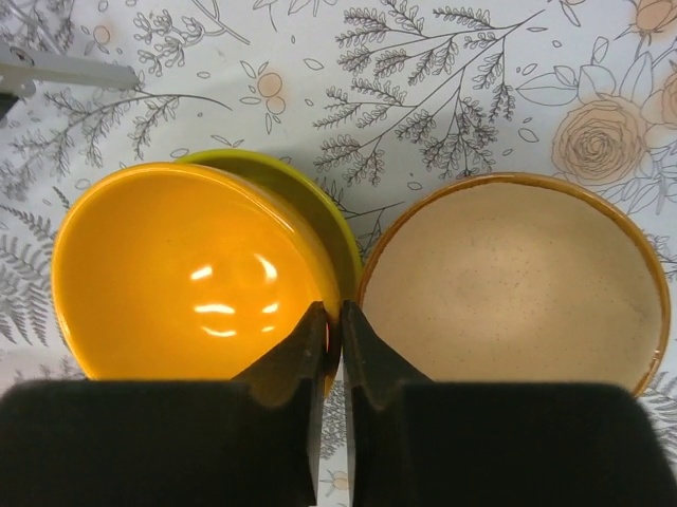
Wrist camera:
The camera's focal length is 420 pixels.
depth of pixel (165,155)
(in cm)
That's 22.6 cm.
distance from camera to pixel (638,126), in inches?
7.2 in or so.
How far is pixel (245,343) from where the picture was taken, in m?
That's 0.195 m.
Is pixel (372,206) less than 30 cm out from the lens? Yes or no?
yes
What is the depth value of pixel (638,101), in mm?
I'd say 179 mm.
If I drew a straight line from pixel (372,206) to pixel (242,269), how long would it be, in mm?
About 73 mm.
